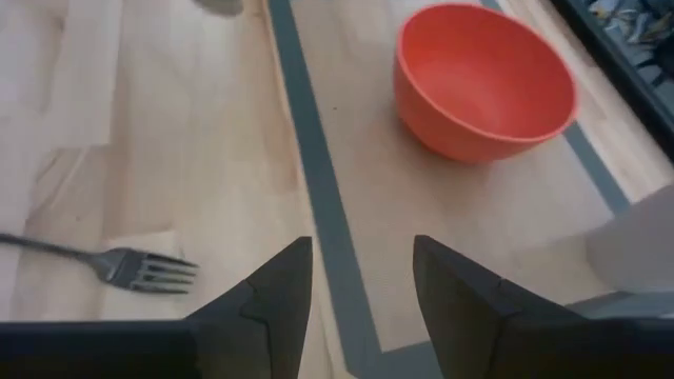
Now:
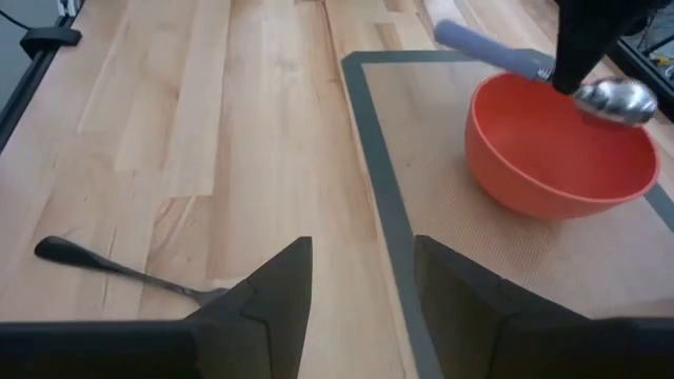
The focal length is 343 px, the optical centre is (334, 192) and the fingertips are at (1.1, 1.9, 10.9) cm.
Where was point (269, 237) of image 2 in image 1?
[177, 189]
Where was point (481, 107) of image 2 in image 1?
[409, 42]
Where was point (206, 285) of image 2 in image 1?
[101, 246]
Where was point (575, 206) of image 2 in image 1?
[503, 148]
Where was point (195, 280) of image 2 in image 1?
[86, 242]
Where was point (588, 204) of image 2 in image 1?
[514, 144]
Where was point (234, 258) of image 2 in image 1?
[135, 214]
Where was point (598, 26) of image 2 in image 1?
out of view
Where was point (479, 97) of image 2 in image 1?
[405, 28]
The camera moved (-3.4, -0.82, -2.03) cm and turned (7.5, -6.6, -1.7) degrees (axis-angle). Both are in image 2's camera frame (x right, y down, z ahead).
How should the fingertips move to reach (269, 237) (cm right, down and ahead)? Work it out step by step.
Same point in image 1: (177, 189)
Lens distortion: small
Without the rotation = (177, 189) rotated by (-7.5, 6.6, 1.7) degrees = (221, 229)
Shift in x = 221 - 269 = -48 px
Pixels from centre = 221 - 334 = -113 px
Depth = (focal length * move right - pixels from centre * move ahead) / shift = (343 * (-3.4) - (-113) * (-2.03)) / (-48) = (-1166.2 - 229.39) / (-48) = -1395.59 / (-48) = 29.1 cm
Right of the camera = (x - centre x) * depth / focal length = (269 - 334) * 29.1 / 343 = -5.5 cm
Down from the camera = (y - centre y) * depth / focal length = (237 - 192) * 29.1 / 343 = 3.8 cm
From the fingertips = (right, down, depth) - fingertips = (-5.5, 3.8, 29.1) - (1.1, 1.9, 10.9) = (-6.6, 1.9, 18.2) cm
If I closed now, would that point be between the fingertips? no
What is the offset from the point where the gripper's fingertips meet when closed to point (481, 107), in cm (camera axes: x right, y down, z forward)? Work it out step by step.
Same point in image 1: (409, 42)
Lens distortion: small
Without the rotation = (409, 42) rotated by (-7.5, 6.6, 1.7) degrees = (451, 92)
Shift in x = 451 - 481 = -30 px
Pixels from centre = 451 - 334 = 117 px
Depth = (focal length * move right - pixels from centre * move ahead) / shift = (343 * (-3.4) - 117 * (-2.03)) / (-30) = (-1166.2 - (-237.51)) / (-30) = -928.69 / (-30) = 31.0 cm
Right of the camera = (x - centre x) * depth / focal length = (481 - 334) * 31.0 / 343 = 13.3 cm
Down from the camera = (y - centre y) * depth / focal length = (107 - 192) * 31.0 / 343 = -7.7 cm
From the fingertips = (right, down, depth) - fingertips = (13.3, -7.7, 31.0) - (1.1, 1.9, 10.9) = (12.2, -9.6, 20.1) cm
If I closed now, would that point be between the fingertips? no
